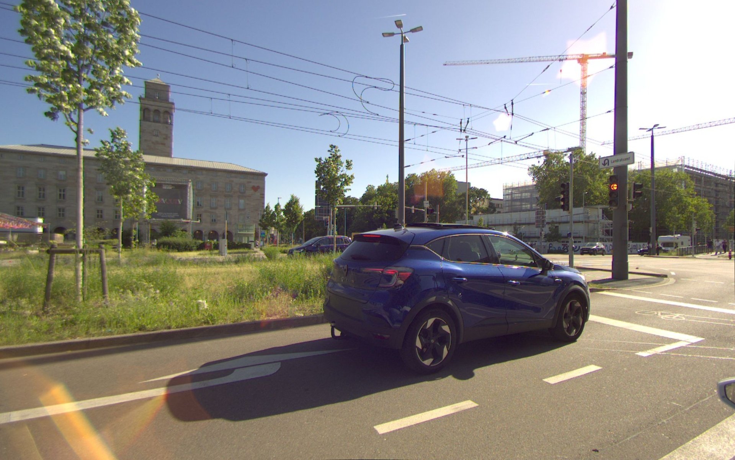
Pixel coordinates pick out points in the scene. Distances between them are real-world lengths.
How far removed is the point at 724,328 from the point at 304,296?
733 cm

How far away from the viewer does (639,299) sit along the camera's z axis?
881cm

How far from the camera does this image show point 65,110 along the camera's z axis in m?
5.94

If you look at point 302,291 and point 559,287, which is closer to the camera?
point 559,287

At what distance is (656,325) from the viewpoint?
6.35 meters

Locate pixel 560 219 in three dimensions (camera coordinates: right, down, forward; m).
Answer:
(38.21, -2.66, 75.64)

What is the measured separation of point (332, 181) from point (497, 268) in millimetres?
16155

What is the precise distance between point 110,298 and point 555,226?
78092 mm

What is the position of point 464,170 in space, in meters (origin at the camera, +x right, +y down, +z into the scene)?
(12.07, -7.70, 48.54)

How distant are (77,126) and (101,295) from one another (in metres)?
2.67

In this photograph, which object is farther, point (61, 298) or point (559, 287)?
point (61, 298)

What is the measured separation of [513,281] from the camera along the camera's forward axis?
480 centimetres

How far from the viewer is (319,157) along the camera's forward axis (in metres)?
20.9

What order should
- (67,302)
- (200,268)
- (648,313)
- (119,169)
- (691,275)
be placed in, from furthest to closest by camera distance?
(119,169) > (691,275) > (200,268) > (648,313) > (67,302)

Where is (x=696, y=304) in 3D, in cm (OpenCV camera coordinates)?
(724, 153, 836)

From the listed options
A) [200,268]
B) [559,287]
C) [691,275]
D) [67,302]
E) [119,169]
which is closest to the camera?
[559,287]

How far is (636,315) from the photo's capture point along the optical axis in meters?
7.11

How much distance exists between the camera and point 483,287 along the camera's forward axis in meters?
4.55

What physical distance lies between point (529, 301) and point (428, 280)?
5.93 ft

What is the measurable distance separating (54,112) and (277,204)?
146 feet

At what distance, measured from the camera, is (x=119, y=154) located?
1558 cm

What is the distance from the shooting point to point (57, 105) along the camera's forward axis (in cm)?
586

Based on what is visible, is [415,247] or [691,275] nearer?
[415,247]
